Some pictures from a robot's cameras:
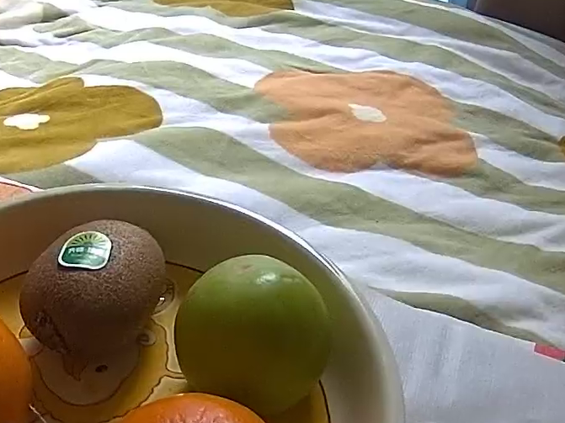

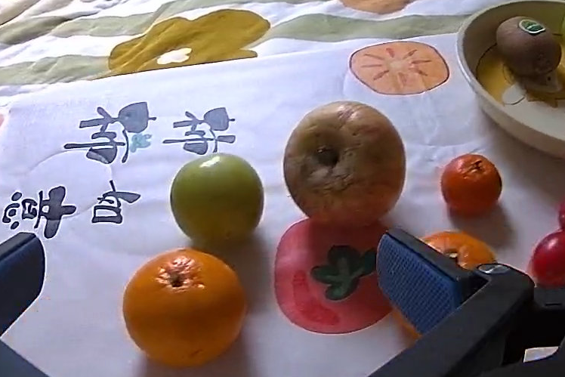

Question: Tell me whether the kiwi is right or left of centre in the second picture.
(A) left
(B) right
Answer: (B) right

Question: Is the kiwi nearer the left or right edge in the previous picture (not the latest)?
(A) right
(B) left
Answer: (B) left

